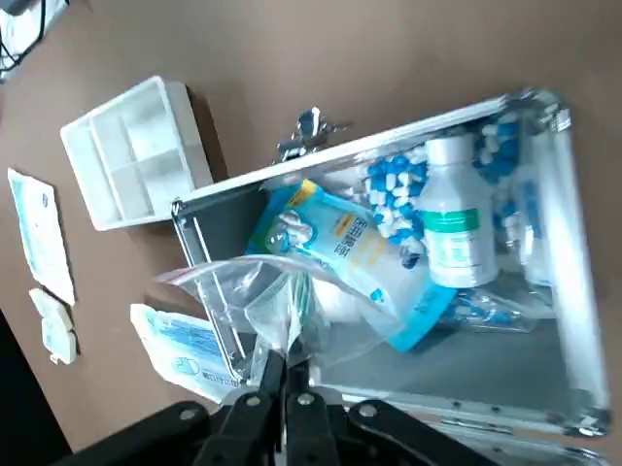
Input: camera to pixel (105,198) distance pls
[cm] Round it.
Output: I'd say 52 centimetres.
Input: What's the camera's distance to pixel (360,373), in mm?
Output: Somewhere near 274 millimetres.
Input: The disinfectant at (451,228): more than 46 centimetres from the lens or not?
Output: no
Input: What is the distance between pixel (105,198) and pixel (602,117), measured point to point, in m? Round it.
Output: Close to 0.54 metres.
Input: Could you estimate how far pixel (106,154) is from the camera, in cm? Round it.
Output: I'd say 48 centimetres.
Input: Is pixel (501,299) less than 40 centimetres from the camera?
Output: yes
